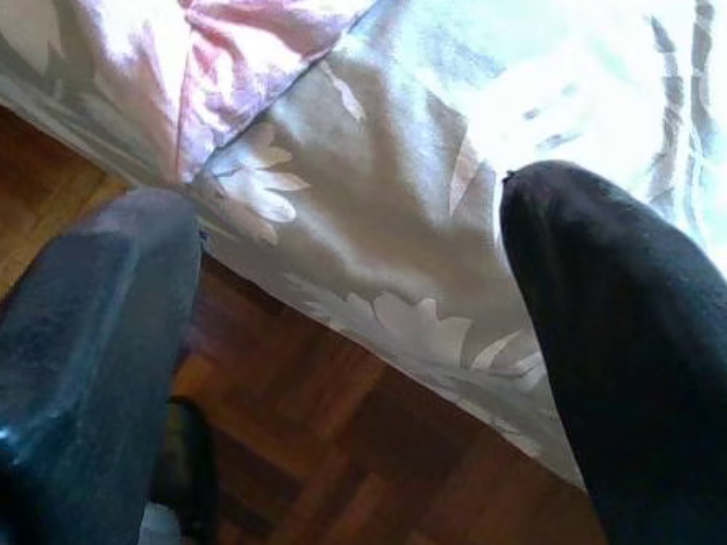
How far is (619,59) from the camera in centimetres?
29.3

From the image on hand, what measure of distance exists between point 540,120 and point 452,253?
2.71 inches

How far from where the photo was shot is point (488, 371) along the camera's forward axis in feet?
1.051

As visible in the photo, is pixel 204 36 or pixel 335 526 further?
pixel 335 526

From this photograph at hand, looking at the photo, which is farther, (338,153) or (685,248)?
(338,153)

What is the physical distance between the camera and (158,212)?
0.275 feet

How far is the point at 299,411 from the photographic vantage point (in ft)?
2.331

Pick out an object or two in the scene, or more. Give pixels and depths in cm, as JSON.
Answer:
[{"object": "bed", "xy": [480, 164], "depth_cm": 28.1}]

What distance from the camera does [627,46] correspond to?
29.4 centimetres

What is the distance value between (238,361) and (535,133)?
19.31 inches

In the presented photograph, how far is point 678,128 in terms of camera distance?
0.296 m

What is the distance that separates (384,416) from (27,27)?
53.9cm

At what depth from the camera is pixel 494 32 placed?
27.9 cm

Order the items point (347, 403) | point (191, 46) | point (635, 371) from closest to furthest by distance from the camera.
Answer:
point (635, 371), point (191, 46), point (347, 403)

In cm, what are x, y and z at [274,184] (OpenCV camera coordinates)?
(-3.9, -3.9, 29.1)

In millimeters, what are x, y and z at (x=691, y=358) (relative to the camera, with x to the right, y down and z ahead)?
(30, 8, 61)

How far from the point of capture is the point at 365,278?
303 mm

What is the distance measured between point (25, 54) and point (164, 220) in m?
0.266
